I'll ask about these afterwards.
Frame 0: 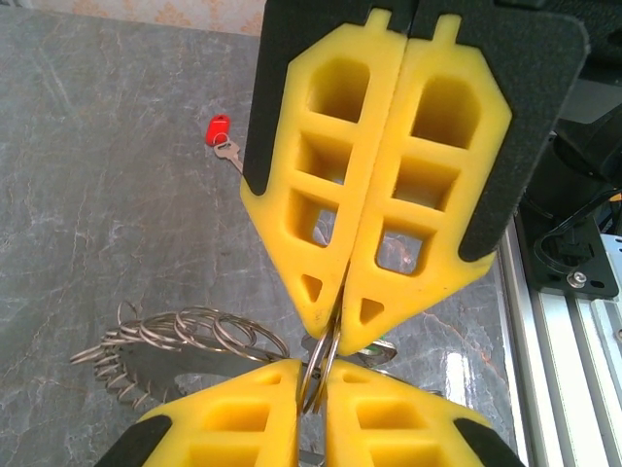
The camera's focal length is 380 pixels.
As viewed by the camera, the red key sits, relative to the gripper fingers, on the left.
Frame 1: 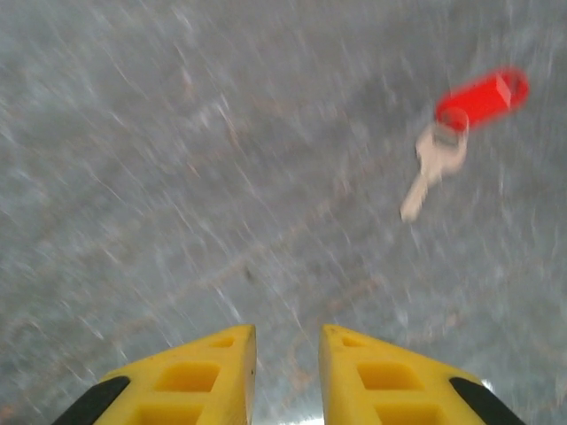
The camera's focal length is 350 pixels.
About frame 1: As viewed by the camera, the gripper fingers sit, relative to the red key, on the left.
